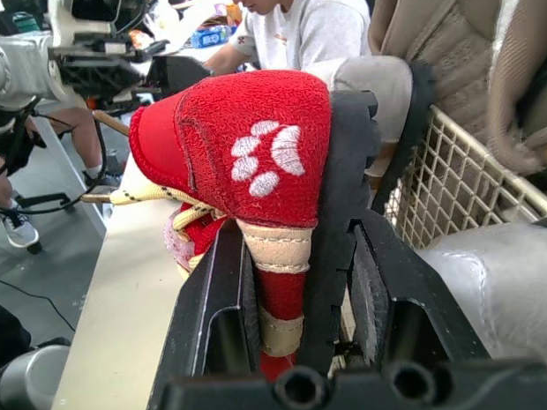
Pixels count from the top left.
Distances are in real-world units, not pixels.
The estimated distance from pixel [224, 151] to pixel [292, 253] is 1.1 inches.
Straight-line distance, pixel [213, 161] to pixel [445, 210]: 6.6 inches.
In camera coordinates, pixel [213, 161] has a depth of 3.0 inches.
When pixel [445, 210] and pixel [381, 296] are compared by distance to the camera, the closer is pixel [381, 296].
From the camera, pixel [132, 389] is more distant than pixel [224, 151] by 7.8 inches.
